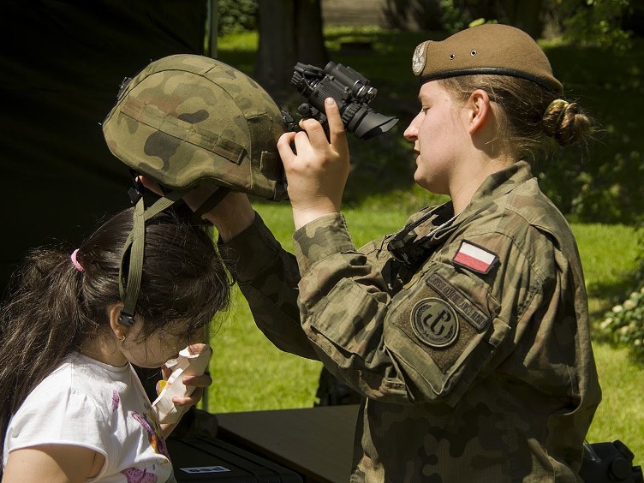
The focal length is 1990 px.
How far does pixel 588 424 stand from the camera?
13.0 feet

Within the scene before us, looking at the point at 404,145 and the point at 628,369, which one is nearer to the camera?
the point at 628,369

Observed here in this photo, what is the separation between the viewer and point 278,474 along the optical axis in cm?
568

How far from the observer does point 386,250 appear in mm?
4414

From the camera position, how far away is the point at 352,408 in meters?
8.29

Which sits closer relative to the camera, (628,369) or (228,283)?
(228,283)

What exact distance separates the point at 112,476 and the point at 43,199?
2631mm

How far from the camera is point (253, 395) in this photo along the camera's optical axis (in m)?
11.8

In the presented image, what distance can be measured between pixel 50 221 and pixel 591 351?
9.57ft

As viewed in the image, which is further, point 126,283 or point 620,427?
point 620,427

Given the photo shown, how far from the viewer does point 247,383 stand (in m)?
12.3

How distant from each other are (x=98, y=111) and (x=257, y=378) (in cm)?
613

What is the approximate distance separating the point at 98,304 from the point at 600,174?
18.9 metres

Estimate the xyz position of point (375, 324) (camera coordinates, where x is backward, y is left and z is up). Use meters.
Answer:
(-3.53, -0.09, -0.15)

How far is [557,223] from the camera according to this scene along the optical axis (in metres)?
3.70

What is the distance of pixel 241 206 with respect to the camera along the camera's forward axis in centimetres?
434

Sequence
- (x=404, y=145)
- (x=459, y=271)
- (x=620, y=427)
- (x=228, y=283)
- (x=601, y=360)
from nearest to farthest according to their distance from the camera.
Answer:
1. (x=459, y=271)
2. (x=228, y=283)
3. (x=620, y=427)
4. (x=601, y=360)
5. (x=404, y=145)

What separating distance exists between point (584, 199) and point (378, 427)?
660 inches

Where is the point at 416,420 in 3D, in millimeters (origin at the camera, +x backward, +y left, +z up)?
(-3809, -181, -343)

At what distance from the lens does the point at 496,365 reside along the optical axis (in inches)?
141

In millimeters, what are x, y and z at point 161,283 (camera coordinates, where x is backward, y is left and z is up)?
(-3851, 310, -80)

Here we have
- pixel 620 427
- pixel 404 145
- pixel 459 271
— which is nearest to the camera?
pixel 459 271

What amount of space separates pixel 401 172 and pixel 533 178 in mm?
21003
